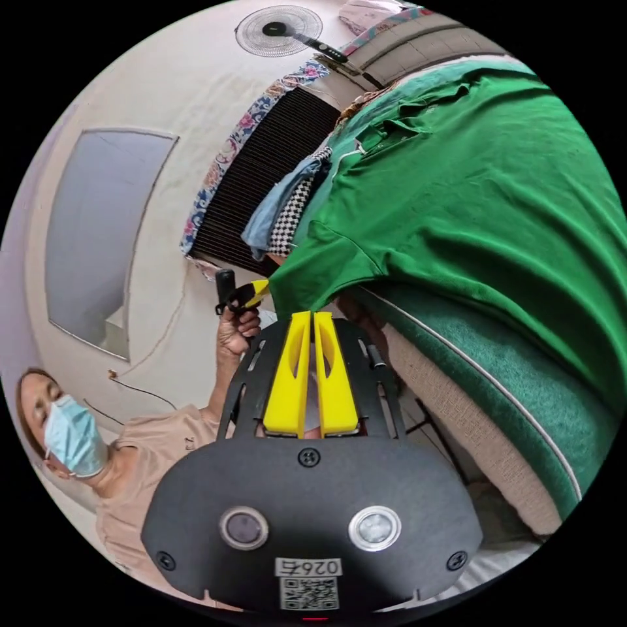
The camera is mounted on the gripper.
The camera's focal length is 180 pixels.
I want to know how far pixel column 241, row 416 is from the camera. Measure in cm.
Its depth is about 6.1 centimetres.
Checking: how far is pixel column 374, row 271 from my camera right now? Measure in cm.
It's 20.4 centimetres away.
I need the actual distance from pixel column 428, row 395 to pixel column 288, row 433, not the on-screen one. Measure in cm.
Approximately 16.7 centimetres.
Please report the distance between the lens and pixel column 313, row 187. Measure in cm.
Somewhere near 59.1 centimetres.
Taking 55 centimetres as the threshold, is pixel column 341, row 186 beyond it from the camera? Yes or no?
No
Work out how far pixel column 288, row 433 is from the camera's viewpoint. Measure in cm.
5.9 centimetres.
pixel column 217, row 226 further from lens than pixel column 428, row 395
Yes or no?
Yes
